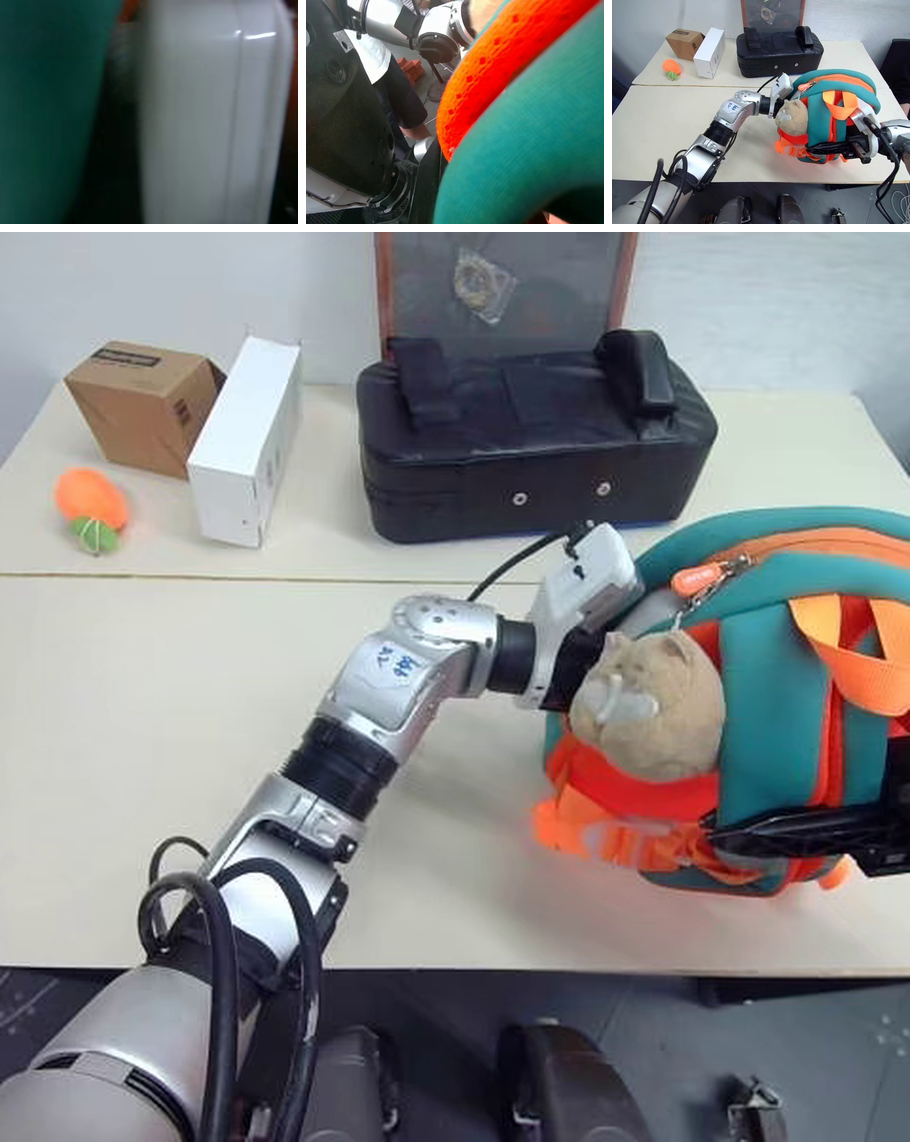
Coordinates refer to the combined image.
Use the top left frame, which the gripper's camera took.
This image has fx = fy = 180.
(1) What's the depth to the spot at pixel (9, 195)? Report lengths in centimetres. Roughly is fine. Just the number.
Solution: 12
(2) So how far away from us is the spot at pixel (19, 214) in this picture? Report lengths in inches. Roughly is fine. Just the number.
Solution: 5
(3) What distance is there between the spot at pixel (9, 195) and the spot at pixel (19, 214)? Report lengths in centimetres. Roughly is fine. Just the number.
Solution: 2
